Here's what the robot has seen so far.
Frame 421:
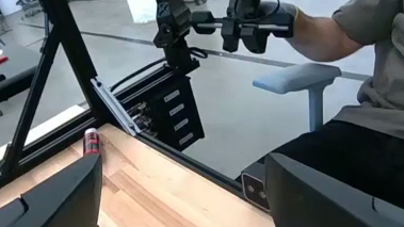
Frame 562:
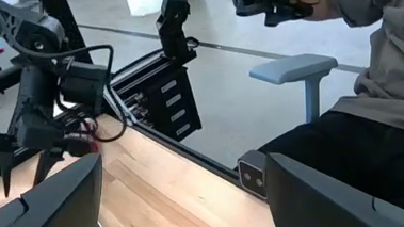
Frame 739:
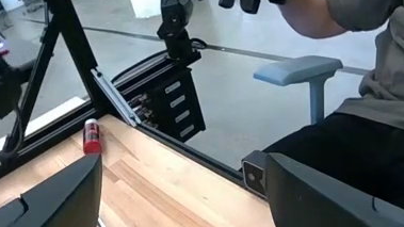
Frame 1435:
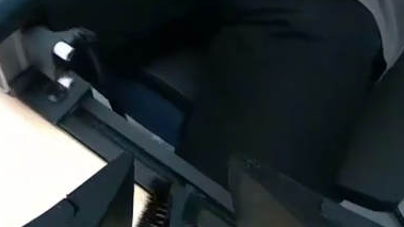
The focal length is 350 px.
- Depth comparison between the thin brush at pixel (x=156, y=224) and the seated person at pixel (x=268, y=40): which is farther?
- Looks like the seated person.
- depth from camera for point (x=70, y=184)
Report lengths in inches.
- Its depth is about 5.3 in.
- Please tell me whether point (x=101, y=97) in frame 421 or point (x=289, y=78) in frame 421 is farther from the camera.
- Point (x=289, y=78) in frame 421 is the more distant one.
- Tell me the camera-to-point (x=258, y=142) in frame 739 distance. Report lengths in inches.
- I'd estimate 73.2 in.
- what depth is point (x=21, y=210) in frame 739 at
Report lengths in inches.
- Estimated at 2.5 in.
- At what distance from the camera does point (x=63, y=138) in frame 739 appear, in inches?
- Roughly 27.0 in.
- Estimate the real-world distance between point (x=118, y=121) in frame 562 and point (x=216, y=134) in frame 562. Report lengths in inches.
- About 52.2 in, straight-line.
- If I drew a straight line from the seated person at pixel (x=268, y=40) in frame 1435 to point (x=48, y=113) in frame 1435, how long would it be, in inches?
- That's roughly 12.5 in.
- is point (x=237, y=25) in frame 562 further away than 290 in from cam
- no
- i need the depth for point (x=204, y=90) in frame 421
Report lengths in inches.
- 101.4 in from the camera.
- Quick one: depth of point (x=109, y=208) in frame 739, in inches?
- I'd say 19.1 in.
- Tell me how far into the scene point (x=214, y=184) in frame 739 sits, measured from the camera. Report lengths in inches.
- Roughly 18.9 in from the viewpoint.
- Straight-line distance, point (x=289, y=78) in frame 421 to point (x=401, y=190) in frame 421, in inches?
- approx 12.1 in
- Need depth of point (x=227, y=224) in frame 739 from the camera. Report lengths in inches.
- Looks like 16.5 in.
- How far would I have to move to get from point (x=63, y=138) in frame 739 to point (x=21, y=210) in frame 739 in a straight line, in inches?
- I'd say 26.5 in.
